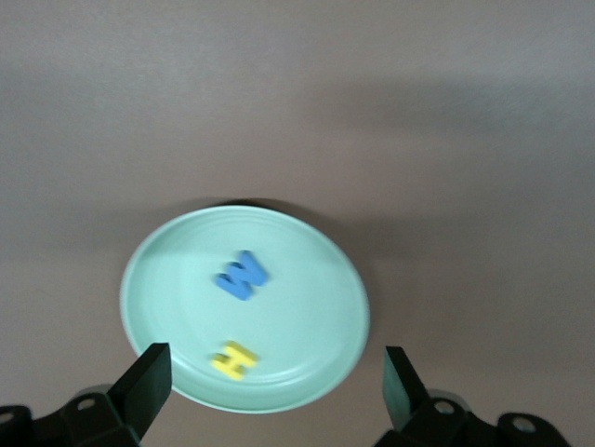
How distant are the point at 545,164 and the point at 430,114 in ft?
0.322

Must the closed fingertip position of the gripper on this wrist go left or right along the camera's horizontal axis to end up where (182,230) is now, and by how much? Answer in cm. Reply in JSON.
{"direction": "left", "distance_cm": 8.2}

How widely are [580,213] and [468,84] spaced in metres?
0.142

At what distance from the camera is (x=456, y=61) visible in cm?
24.6

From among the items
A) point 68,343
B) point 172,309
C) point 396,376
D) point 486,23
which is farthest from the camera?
point 68,343

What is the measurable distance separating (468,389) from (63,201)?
403mm

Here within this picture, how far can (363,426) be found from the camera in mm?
371

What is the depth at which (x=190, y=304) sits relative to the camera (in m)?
0.317

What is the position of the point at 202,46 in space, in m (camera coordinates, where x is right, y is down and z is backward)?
(-0.067, -0.124, -0.245)

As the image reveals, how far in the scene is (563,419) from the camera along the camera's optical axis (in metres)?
0.362

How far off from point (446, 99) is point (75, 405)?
268 mm

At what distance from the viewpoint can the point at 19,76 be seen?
0.254m

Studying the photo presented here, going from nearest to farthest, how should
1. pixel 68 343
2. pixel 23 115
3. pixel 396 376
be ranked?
pixel 396 376, pixel 23 115, pixel 68 343

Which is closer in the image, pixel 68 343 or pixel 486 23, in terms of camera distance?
pixel 486 23

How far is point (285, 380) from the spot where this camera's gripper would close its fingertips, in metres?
0.189

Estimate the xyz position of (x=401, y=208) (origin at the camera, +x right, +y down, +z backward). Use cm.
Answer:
(8.0, -1.5, -28.5)

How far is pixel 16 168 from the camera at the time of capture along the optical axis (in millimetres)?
278

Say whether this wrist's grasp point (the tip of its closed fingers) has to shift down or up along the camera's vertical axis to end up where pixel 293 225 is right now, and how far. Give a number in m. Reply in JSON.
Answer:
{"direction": "up", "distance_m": 0.064}

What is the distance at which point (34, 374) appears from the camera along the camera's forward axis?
0.353 meters

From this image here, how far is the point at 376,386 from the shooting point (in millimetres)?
351

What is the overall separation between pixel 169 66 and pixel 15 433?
227 mm

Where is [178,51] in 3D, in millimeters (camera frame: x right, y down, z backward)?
(-84, -121, -247)

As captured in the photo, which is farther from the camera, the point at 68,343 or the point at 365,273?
the point at 68,343

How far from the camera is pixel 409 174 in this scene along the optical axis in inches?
10.82

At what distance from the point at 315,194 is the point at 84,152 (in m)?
0.180

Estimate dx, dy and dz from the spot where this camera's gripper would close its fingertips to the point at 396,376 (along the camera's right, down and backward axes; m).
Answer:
(0.044, -0.010, 0.037)
